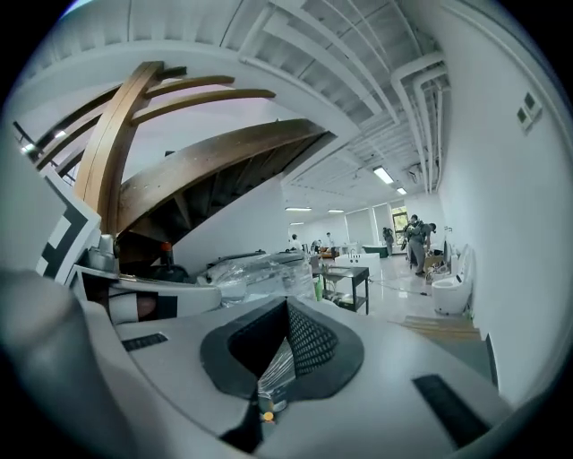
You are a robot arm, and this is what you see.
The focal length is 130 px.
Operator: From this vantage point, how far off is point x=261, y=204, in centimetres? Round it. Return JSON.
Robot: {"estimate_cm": 214}
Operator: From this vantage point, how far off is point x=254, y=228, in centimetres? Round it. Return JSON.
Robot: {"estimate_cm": 202}
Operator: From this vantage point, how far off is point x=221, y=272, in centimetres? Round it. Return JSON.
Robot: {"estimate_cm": 65}
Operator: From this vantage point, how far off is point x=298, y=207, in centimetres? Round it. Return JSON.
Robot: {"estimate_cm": 466}
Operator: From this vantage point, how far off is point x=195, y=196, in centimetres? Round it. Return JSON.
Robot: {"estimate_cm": 97}
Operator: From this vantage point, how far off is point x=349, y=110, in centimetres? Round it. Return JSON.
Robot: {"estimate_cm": 122}
